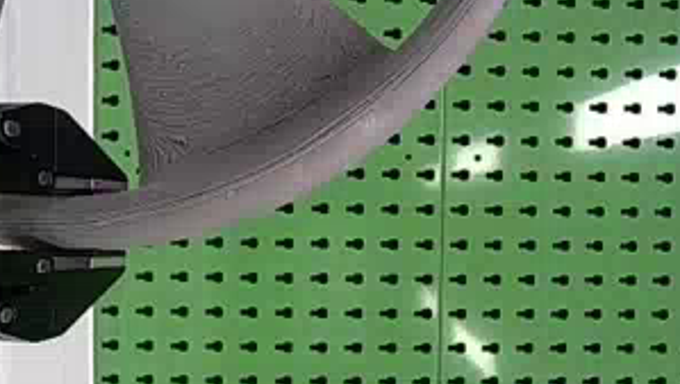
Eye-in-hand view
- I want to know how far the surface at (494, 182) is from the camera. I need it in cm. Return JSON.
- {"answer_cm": 71.2}
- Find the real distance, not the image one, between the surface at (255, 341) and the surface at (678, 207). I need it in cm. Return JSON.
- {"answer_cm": 64.2}
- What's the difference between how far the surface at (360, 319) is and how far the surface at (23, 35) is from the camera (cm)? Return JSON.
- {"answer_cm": 15.0}
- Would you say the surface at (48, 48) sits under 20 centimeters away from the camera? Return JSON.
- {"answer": false}
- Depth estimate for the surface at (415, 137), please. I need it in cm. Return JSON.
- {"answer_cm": 70.9}
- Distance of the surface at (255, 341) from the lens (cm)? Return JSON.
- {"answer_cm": 68.8}
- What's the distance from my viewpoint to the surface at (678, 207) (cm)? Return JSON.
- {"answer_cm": 72.2}
